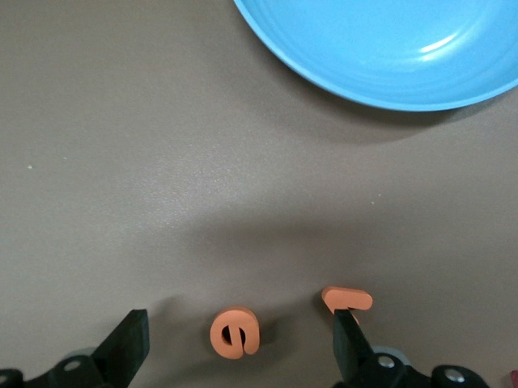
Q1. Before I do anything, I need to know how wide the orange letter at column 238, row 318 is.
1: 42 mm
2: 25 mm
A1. 2

